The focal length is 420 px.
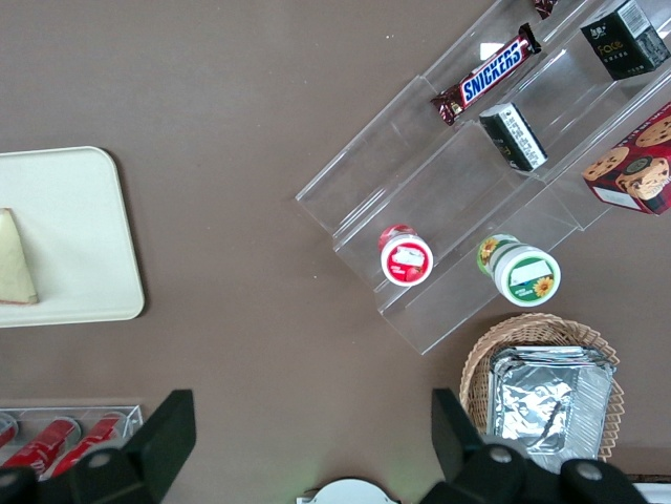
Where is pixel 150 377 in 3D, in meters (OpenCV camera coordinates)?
(-0.311, 0.209, 0.679)

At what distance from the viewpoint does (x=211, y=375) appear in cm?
67.3

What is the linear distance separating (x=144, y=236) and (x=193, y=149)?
0.496ft

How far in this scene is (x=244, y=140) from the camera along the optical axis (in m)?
0.57

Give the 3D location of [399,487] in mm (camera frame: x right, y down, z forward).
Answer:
(101, 415, 726)

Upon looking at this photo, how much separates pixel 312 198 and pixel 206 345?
29.3 centimetres

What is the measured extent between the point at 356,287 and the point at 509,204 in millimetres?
246

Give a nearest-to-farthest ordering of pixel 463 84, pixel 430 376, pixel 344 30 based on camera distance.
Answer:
pixel 463 84 < pixel 344 30 < pixel 430 376

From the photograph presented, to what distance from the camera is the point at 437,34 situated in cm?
53.1

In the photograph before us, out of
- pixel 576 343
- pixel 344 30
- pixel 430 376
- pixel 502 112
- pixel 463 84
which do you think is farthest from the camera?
pixel 430 376

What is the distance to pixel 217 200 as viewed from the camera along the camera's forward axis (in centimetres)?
59.5

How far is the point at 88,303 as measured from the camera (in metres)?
0.64

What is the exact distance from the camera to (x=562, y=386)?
60.5 centimetres

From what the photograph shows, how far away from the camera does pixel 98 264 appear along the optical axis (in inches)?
24.61

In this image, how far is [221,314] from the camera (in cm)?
64.4

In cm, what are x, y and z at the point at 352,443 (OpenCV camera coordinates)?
(1.8, 32.6, 69.9)

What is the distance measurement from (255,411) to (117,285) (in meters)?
0.29

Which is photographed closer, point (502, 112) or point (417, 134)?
point (502, 112)

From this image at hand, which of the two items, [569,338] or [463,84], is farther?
[569,338]

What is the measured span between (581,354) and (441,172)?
1.044 feet

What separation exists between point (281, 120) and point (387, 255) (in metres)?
0.27

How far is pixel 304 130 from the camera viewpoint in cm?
56.6

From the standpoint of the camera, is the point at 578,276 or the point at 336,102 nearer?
the point at 336,102
